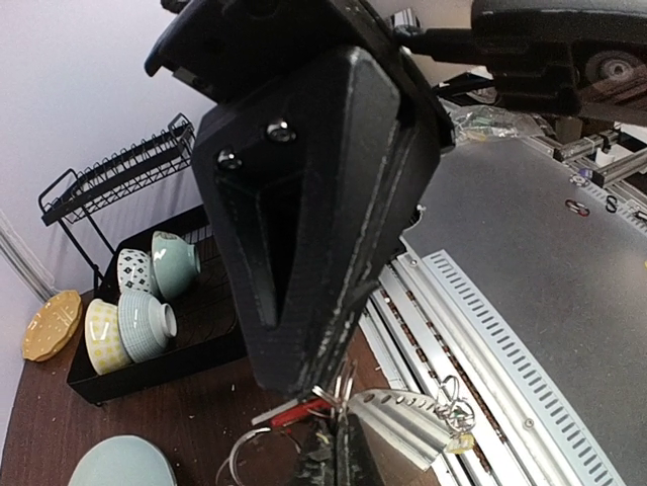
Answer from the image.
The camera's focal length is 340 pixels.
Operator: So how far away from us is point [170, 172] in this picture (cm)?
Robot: 55.6 centimetres
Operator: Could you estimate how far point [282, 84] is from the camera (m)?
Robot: 0.073 metres
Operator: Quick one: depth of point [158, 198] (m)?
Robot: 0.652 metres
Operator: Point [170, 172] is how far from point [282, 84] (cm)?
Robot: 56.9 centimetres
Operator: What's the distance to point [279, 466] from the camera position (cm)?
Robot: 31.2 centimetres
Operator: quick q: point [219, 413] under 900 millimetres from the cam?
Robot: yes
